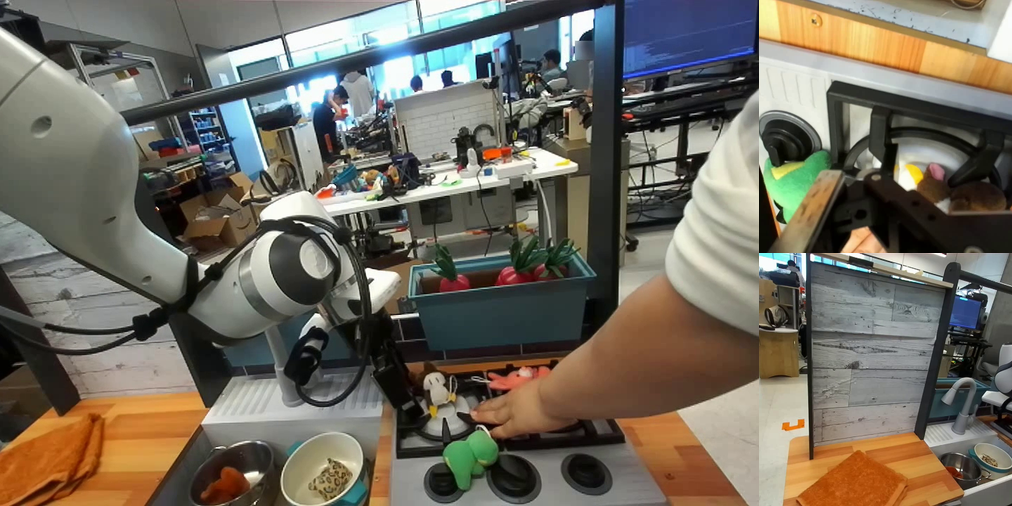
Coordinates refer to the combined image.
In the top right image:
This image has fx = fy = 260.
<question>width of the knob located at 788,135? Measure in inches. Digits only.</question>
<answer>1.3</answer>
